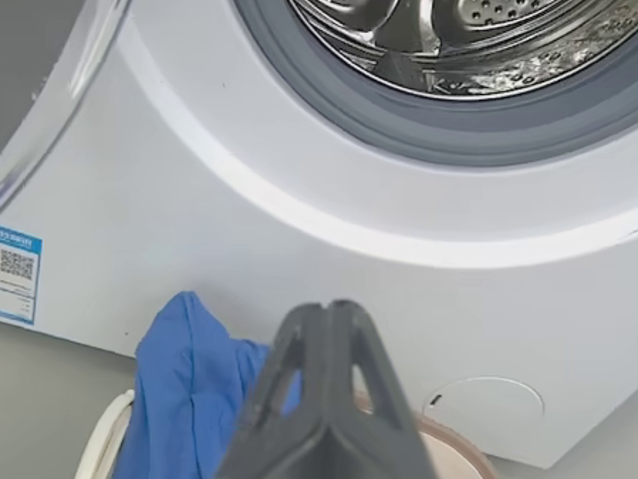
In three-dimensional space, how far apart are point <256, 73> and point <507, 445>?
Answer:
45.1 centimeters
Farther one, point <445, 293> or point <179, 411>?
Answer:
point <445, 293>
Work out how far point <179, 385> is from point <179, 411>.
Answer:
1.8 centimeters
Point <499, 235> is how far from the camera?
Answer:
54.4 centimeters
